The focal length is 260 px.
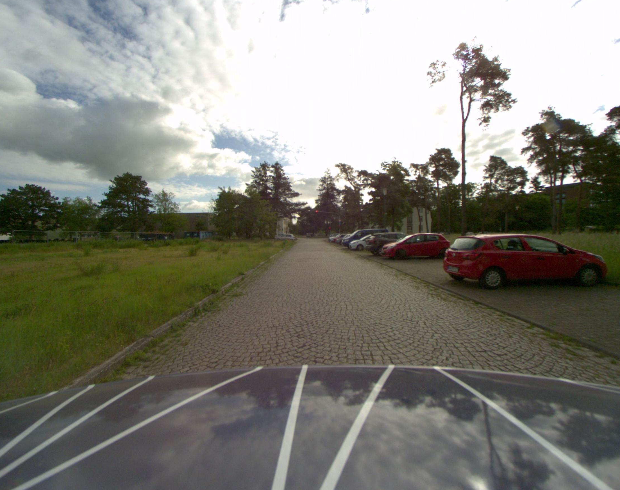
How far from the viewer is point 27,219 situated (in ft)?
217

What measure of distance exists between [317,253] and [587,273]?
16023 millimetres

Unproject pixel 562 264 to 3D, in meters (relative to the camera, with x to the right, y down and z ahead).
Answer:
(6.64, 0.50, 6.85)

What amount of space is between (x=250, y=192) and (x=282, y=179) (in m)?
25.9

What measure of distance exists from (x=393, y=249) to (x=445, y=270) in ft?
21.8

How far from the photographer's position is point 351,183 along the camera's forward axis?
6714 cm

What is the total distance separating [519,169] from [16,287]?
282 feet

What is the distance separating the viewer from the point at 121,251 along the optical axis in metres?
22.8

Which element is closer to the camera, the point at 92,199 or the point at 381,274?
the point at 381,274

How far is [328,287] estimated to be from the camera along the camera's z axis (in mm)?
7864

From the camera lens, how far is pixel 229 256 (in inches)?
713

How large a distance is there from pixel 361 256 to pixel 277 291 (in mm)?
12172

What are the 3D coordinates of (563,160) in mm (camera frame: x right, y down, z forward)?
(36456, -12141, 37110)

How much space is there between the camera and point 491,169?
7086 cm

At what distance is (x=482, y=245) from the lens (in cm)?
706

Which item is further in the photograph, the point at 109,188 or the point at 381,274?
the point at 109,188

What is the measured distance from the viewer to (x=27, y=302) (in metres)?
5.92

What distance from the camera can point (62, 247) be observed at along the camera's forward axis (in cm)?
2209

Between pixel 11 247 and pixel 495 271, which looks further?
pixel 11 247

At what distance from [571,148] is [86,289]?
5763 centimetres

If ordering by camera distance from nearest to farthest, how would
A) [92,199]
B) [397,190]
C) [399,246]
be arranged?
[399,246], [397,190], [92,199]

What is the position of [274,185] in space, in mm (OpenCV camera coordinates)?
(-9990, -16845, 72033)

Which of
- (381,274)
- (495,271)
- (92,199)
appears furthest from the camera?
(92,199)
